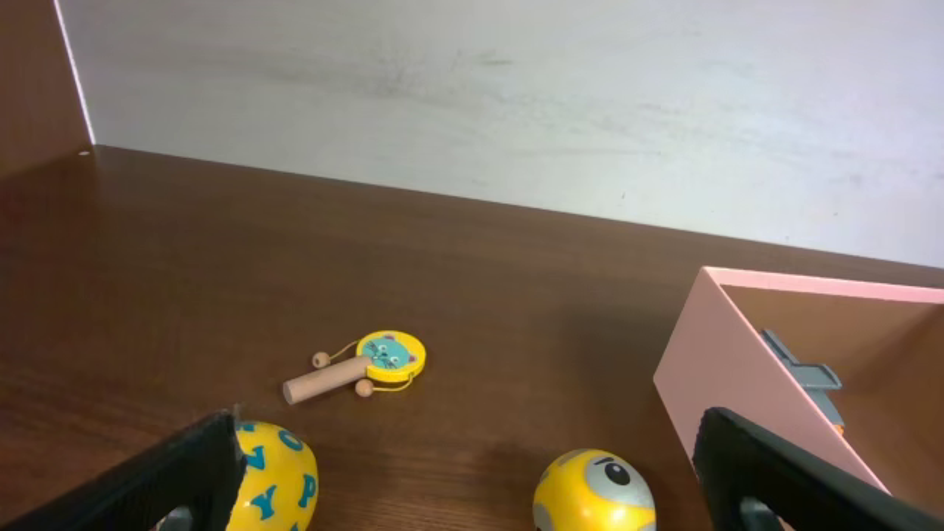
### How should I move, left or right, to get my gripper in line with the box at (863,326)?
right

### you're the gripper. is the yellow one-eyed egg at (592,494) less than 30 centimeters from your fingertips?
yes

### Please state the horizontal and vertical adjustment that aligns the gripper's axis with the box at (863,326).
27.8 centimeters right, then 11.5 centimeters down

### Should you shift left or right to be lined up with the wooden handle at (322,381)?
left

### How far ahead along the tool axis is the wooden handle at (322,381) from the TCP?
17.2 centimeters

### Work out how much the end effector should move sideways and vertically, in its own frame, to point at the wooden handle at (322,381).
9.7 centimeters left, then 12.9 centimeters down

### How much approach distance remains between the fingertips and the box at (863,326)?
21.5 centimeters

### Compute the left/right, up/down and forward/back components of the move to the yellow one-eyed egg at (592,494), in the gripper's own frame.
5.4 centimeters right, then 11.5 centimeters down, then 7.8 centimeters forward

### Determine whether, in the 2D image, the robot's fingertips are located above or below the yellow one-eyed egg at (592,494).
above

